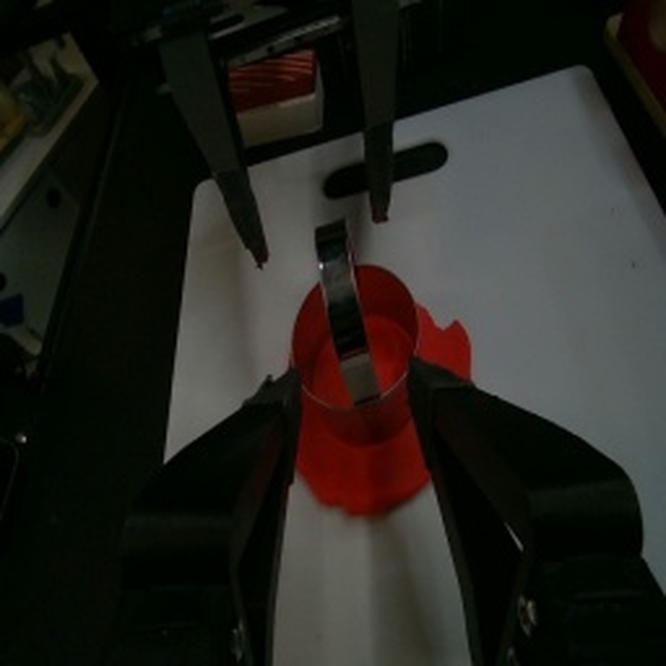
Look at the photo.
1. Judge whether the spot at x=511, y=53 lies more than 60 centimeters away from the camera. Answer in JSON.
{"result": false}
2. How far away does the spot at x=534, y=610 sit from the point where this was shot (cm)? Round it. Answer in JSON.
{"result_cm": 7}
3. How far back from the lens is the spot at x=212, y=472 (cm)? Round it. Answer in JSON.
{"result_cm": 8}
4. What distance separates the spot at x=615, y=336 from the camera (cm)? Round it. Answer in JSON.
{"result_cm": 20}
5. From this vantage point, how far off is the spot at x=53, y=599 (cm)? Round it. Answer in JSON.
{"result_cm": 22}
